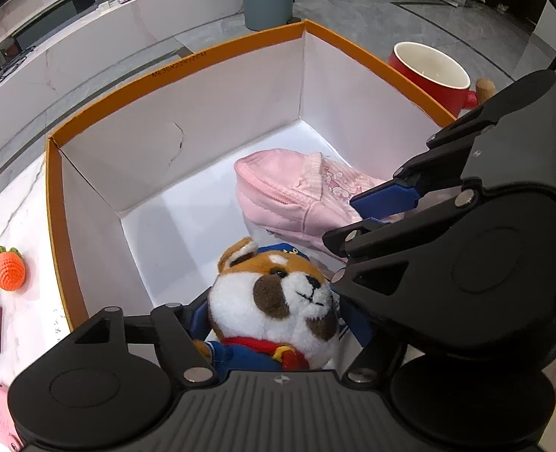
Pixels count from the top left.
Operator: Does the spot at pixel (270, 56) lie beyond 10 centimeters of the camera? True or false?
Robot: true
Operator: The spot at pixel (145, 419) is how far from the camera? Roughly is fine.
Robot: approx. 4 centimeters
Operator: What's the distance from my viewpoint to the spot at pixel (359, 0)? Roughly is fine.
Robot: approx. 139 centimeters
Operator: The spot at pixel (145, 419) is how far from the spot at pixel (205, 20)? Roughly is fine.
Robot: approx. 165 centimeters
